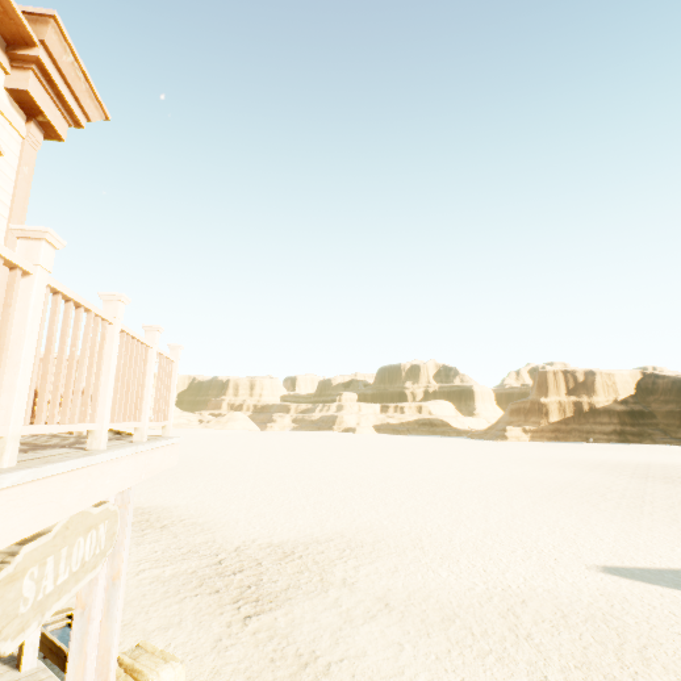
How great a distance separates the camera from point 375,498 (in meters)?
20.4

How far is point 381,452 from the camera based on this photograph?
165ft

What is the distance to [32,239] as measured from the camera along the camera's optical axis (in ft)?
6.01

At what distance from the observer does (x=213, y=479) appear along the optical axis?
2503 cm

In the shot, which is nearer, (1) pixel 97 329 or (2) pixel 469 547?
(1) pixel 97 329

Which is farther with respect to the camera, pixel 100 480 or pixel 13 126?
pixel 13 126

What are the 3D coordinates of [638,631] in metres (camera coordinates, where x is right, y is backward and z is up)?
(5.43, -8.07, -5.34)

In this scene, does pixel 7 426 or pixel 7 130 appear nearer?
pixel 7 426

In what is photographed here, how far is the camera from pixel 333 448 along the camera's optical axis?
179 feet

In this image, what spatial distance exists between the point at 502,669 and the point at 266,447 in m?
49.2

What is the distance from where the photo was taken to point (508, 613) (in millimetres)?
8575

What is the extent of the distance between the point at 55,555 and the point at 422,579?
9.72 metres

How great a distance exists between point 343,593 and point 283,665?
9.75 feet

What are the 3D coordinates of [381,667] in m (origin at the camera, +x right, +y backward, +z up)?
(0.61, -6.49, -4.97)

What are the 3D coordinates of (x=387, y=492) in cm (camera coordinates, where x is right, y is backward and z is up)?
(238, -2242, -800)

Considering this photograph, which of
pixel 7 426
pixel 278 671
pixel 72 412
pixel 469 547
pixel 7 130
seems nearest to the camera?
pixel 7 426

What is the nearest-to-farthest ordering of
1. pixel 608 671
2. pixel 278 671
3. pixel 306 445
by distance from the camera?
1. pixel 278 671
2. pixel 608 671
3. pixel 306 445

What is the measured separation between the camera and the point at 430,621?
8.07m

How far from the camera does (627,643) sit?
7.61 meters

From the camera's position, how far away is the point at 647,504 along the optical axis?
21.5 m

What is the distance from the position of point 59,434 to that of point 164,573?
23.4ft

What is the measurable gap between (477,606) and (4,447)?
9664 mm

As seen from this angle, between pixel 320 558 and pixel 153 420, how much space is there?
9.13 meters
